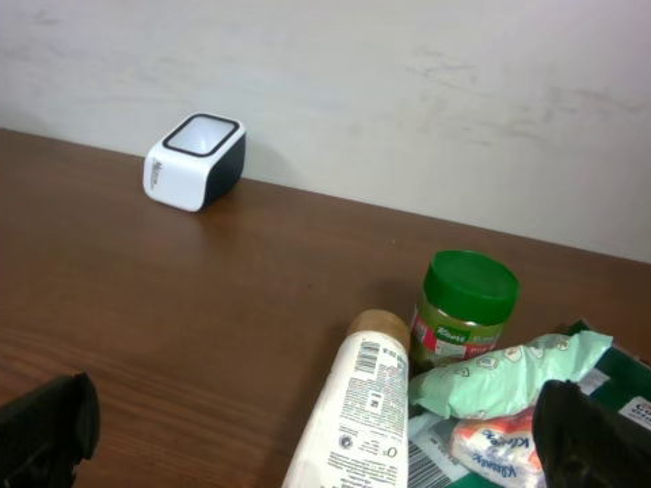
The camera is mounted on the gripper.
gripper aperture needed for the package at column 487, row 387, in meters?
0.037 m
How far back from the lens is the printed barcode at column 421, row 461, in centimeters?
26.3 cm
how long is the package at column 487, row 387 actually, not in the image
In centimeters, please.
11.3 cm
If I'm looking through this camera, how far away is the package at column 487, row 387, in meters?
0.261 m
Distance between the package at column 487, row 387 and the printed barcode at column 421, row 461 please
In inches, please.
2.4 in
